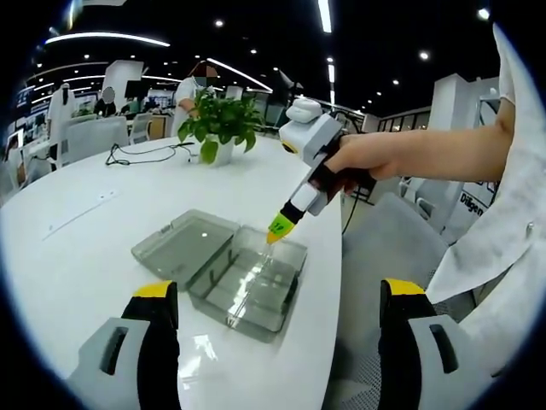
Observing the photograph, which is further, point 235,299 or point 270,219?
point 270,219

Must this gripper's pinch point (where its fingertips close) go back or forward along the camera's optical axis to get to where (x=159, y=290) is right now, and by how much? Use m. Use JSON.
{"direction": "back", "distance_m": 0.042}

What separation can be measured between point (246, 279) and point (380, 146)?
0.847 feet

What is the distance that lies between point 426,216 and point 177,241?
2.292 meters

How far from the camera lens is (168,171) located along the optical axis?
556 millimetres

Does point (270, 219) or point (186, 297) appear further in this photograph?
point (270, 219)

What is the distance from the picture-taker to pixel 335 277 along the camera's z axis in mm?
297

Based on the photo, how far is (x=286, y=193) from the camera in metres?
0.594

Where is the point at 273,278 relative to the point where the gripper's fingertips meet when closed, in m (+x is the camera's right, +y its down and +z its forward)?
(-0.009, 0.059, 0.155)

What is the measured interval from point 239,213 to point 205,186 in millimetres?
171

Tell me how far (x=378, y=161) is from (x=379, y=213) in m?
0.211

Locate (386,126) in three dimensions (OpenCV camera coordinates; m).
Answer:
(3.691, -2.613, 4.856)

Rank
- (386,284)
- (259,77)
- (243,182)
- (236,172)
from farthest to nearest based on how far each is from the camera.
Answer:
(259,77), (236,172), (243,182), (386,284)

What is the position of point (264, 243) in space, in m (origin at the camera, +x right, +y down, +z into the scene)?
(-0.022, 0.069, 0.307)

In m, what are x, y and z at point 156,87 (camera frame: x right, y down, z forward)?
(-3.535, -3.426, 3.548)

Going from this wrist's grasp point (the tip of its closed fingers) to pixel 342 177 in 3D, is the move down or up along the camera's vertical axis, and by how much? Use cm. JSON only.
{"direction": "up", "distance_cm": 9.5}

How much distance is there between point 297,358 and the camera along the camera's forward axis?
0.513 ft

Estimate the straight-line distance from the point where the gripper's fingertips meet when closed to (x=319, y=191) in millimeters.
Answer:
128

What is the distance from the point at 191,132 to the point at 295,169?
1.711 ft

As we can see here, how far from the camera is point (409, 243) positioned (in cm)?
23.3

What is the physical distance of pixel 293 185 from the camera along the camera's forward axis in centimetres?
67.6

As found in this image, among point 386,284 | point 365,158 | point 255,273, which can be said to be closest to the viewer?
point 386,284

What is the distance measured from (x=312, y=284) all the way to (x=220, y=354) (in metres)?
0.184

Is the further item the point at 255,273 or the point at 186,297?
the point at 255,273

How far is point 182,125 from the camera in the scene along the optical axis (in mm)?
567

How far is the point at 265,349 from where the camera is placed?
0.162 metres

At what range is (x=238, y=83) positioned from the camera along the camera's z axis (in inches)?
183.90
